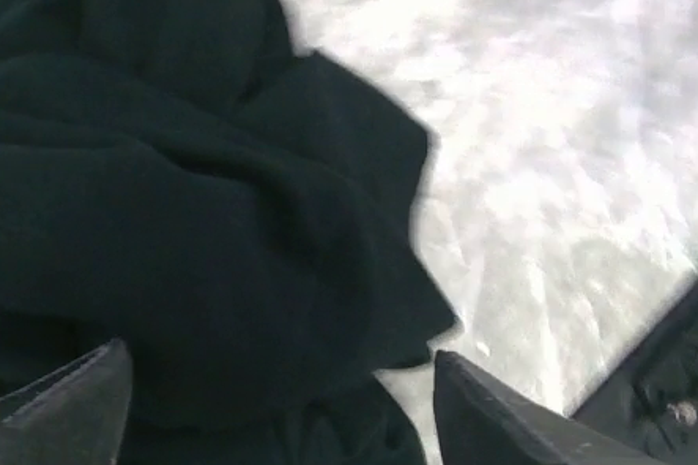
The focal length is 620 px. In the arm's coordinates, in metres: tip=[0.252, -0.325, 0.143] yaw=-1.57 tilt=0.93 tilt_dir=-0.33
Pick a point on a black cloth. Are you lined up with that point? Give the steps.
Black cloth: at (129, 166)
Where the gripper would land, going straight down: (254, 351)
Gap right in the picture ≈ -0.033 m
Gap up in the picture ≈ 0.048 m
Picture right, in the arm's axes = (cos(yaw), sin(yaw)) = (cos(-1.57), sin(-1.57)) = (0.001, -1.000)
Picture up, in the arm's axes = (-sin(yaw), cos(yaw)) = (1.000, 0.001)
Move = gap right × picture right + gap up × picture up = -0.033 × (0.001, -1.000) + 0.048 × (1.000, 0.001) = (0.048, 0.033) m
Target = tip + move = (0.252, -0.325) + (0.048, 0.033) = (0.300, -0.292) m
Length of the move = √(0.048² + 0.033²) = 0.058 m
Lined up (within 0.02 m)? 0.058 ≥ 0.02, so no
